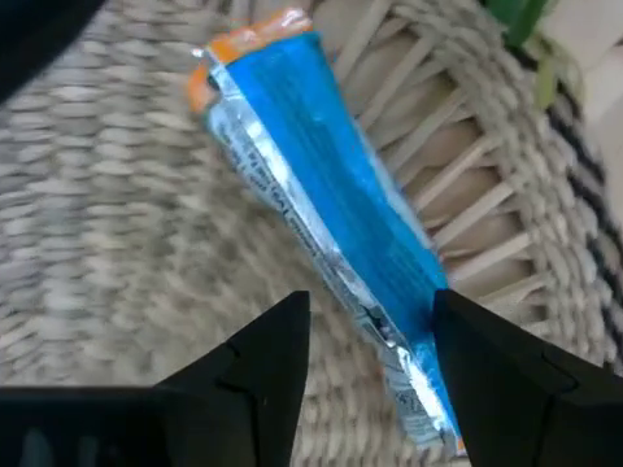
Q1. Nearer to camera: the point at (x=403, y=318), or the point at (x=225, y=302)?
A1. The point at (x=403, y=318)

Q2. So how far away from us is the point at (x=90, y=357) in this picture?
A2. 13.0 centimeters

Q3. What's the camera's distance to the point at (x=204, y=358)?
A3. 7.0 centimeters

Q4. How far from the point at (x=140, y=310) is the point at (x=95, y=192)?
A4. 3.7 centimeters

